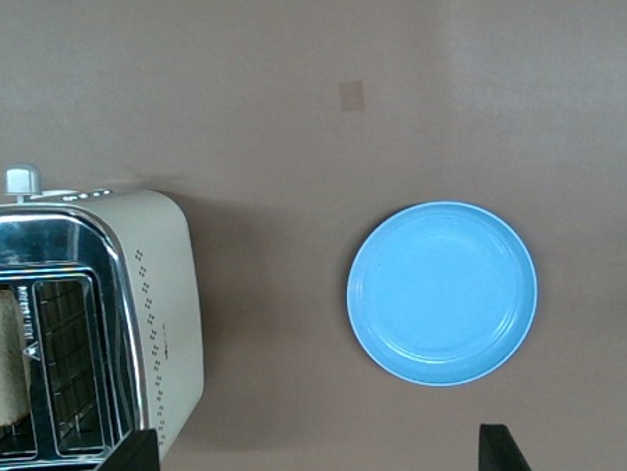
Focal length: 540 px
Placing a thin print of this photo face down on a lightbox and looking down through the paper, which side would the toaster appear on: left or right?
[a] right
[b] left
a
If the gripper must move away from the toaster, should it shift right or left in this view?
[a] right
[b] left
a
